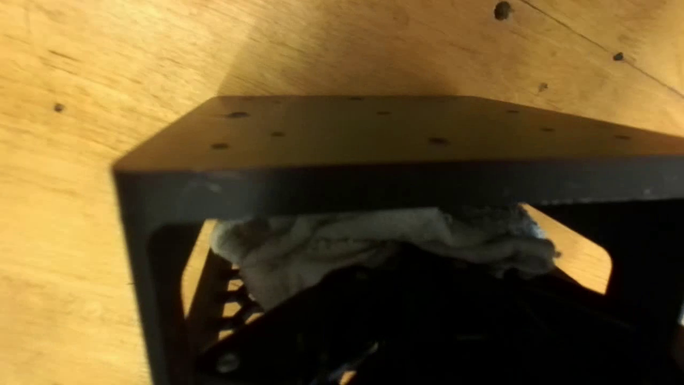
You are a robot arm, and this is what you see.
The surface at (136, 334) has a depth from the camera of 0.23m.
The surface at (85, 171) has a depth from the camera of 0.20m.
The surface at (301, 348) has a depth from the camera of 0.09m.
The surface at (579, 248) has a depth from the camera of 0.26m.
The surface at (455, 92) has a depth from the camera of 0.22m.
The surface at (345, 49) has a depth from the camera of 0.20m.
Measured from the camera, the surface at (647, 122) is 0.24m away.
